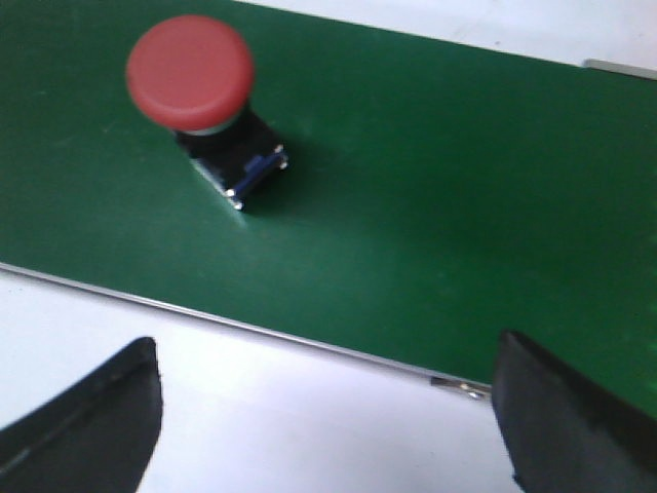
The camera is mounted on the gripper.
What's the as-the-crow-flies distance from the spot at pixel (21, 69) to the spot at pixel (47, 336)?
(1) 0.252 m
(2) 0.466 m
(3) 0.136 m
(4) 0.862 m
(3)
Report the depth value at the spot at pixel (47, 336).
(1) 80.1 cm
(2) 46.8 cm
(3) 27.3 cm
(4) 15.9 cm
(3)
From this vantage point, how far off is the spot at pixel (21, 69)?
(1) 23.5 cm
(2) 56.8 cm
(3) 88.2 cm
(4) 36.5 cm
(1)
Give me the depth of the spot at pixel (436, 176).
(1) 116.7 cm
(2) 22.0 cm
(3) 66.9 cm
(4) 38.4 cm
(2)
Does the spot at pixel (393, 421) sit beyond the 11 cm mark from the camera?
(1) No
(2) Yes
(2)
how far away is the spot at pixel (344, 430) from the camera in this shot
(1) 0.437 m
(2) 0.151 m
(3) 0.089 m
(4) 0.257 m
(4)
